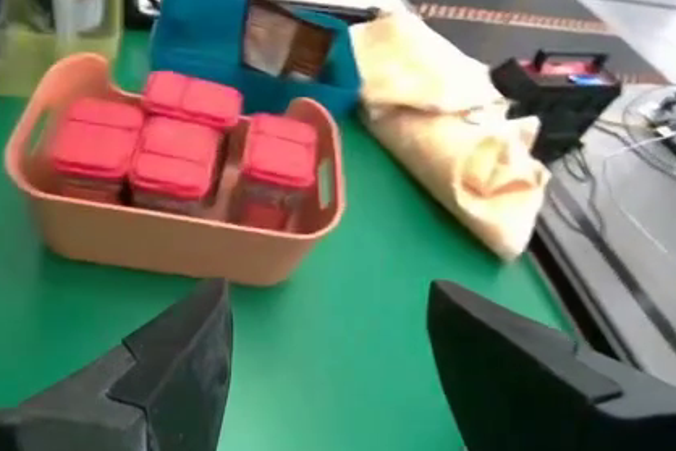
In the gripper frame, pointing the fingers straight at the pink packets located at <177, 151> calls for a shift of 7.8 cm to the left and 2.4 cm down.
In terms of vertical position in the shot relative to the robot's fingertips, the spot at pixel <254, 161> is further up.
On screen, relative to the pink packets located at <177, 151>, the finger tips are lower.
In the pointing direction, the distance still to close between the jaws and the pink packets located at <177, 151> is 22.1 cm.
